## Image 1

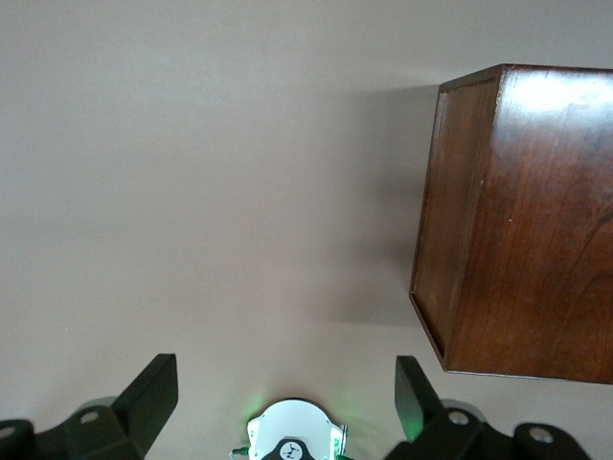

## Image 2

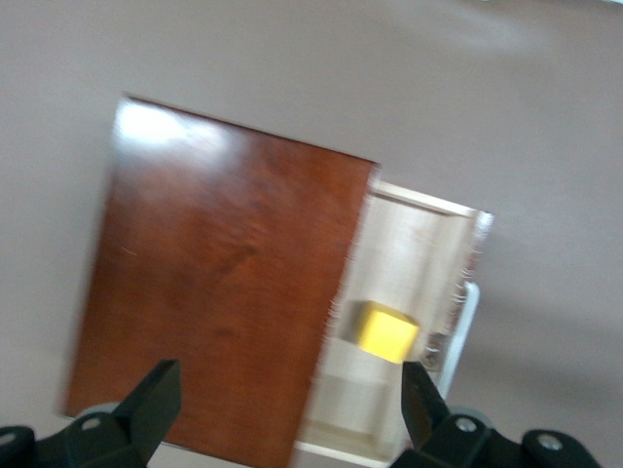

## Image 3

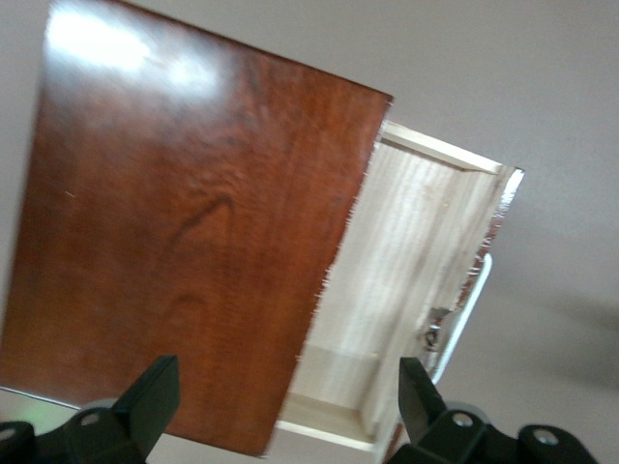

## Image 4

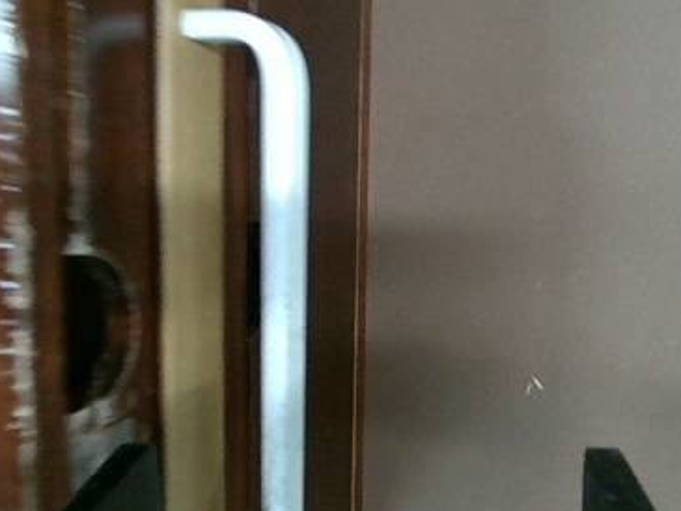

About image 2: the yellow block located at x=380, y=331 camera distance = 44.1 centimeters
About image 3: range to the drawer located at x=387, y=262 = 39.9 centimeters
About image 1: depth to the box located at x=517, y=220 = 39.0 centimeters
